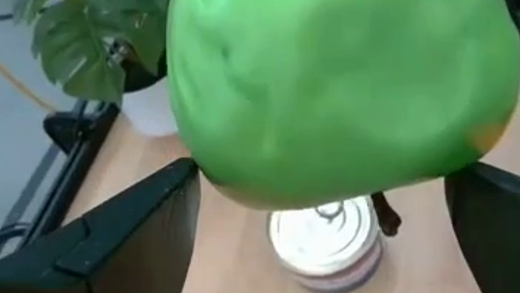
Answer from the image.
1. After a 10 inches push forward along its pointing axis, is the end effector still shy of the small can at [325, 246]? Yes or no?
No
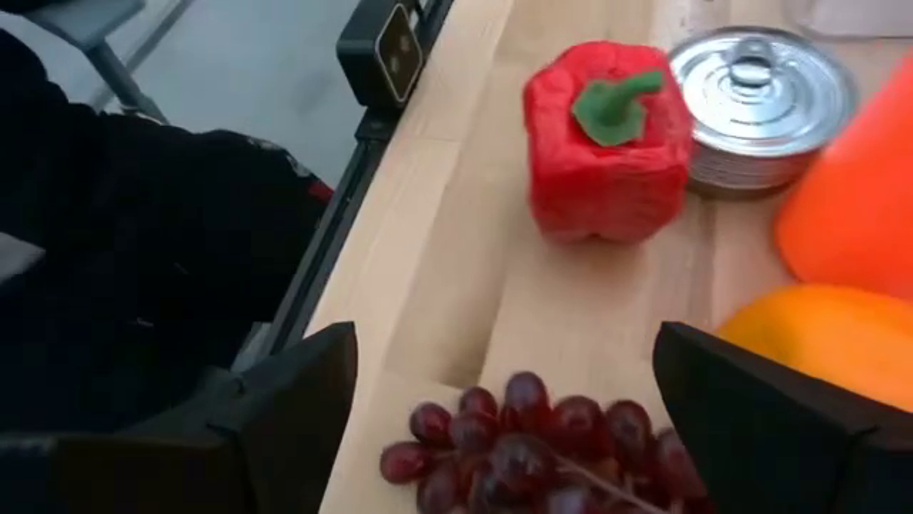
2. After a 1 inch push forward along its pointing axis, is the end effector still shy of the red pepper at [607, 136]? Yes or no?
Yes
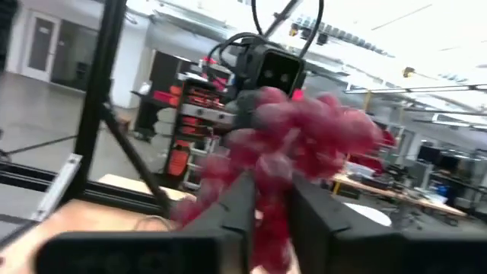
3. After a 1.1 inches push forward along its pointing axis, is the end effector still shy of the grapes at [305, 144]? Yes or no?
No
